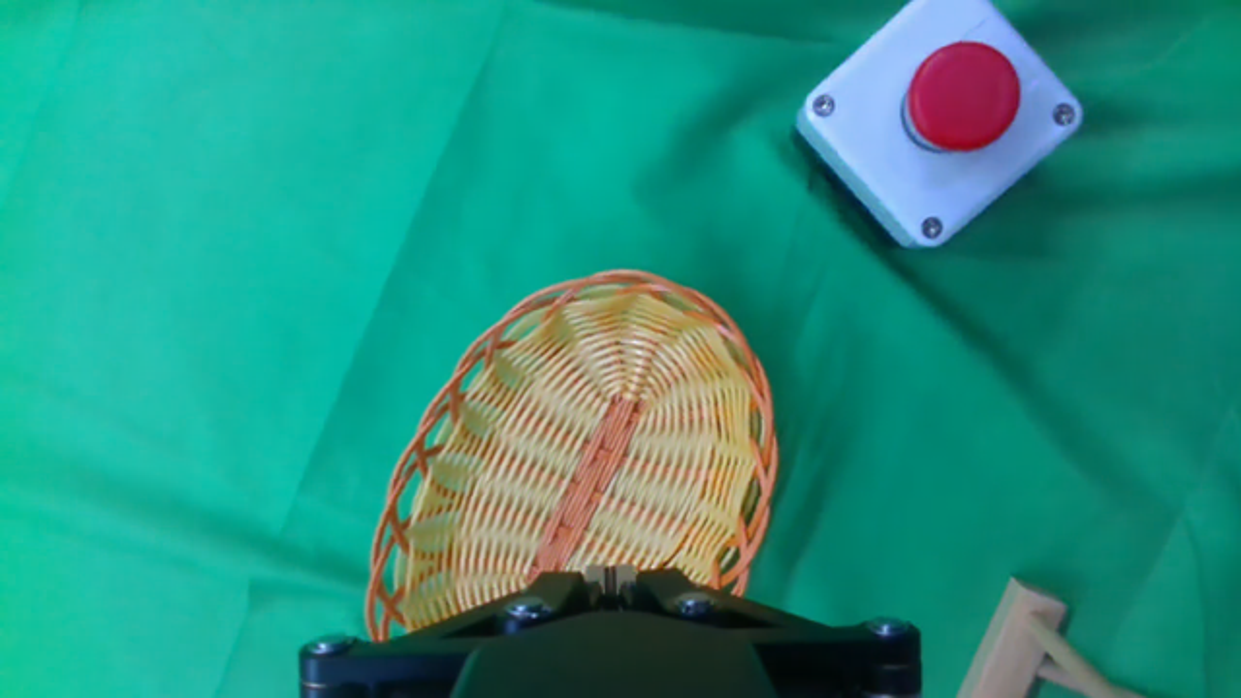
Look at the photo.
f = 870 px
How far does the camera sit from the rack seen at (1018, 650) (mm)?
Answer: 377 mm
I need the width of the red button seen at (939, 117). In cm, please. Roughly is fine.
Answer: 3 cm
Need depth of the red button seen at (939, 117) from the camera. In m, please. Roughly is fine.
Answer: 0.28 m
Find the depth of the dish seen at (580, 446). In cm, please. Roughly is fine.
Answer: 39 cm
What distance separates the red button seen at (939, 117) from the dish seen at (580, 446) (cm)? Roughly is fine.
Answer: 20 cm
